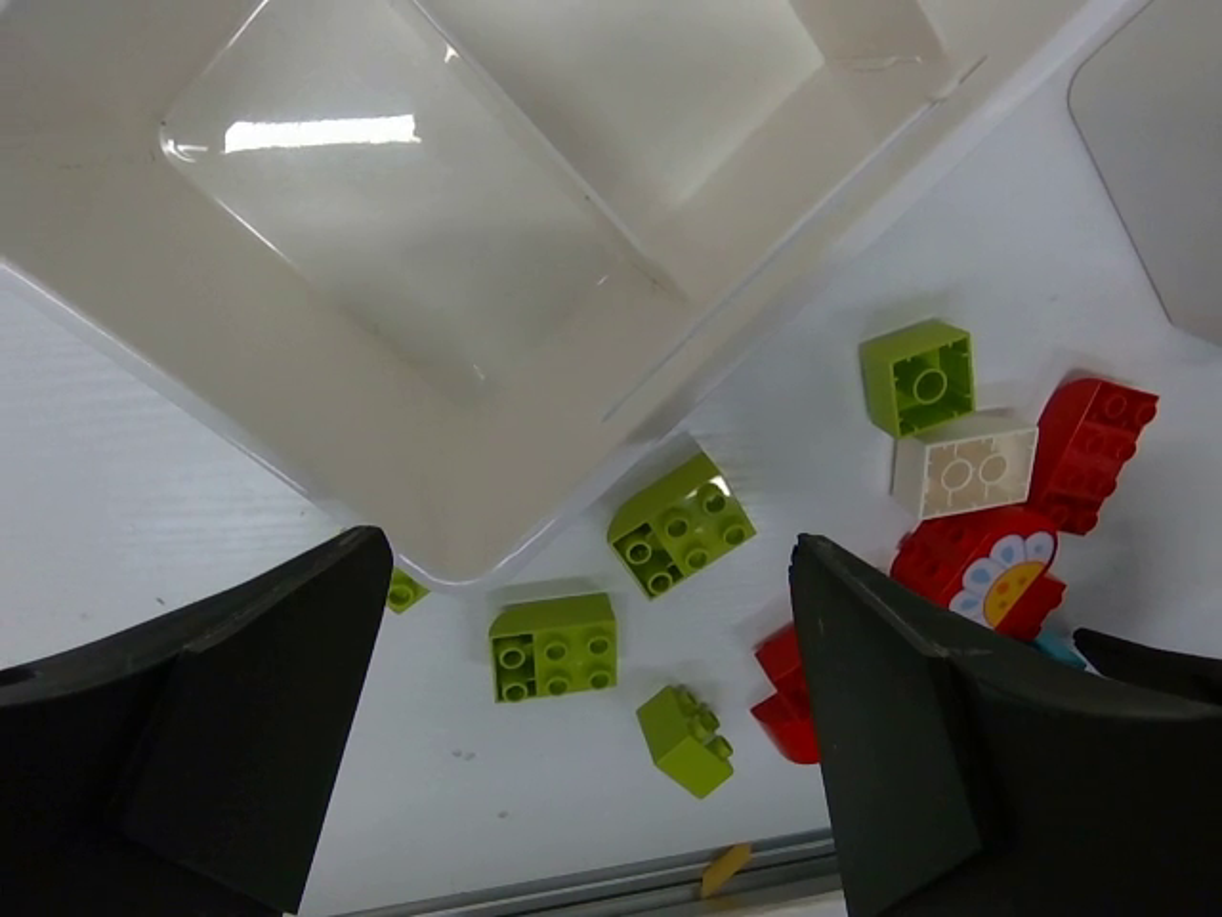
Question: Going straight to the green cube near (401,600) from the small green lego near (913,367), does the wrist move toward the image's right or left side?
Answer: left

Question: Which edge should a side-to-side scan start from, left or right, if the small green lego near (913,367) is meant to come after the green cube near (401,600)?
Answer: left

Question: If you cropped rows off the top of the photo one at a time, which of the small green lego near (913,367) or the wider green lego near (684,520) would disappear first?
Answer: the small green lego

Question: In OpenGL-style texture coordinates with v = 0 at the bottom of the image, which has the greater v, the wider green lego near (684,520) or the small green lego near (913,367)?
Answer: the small green lego

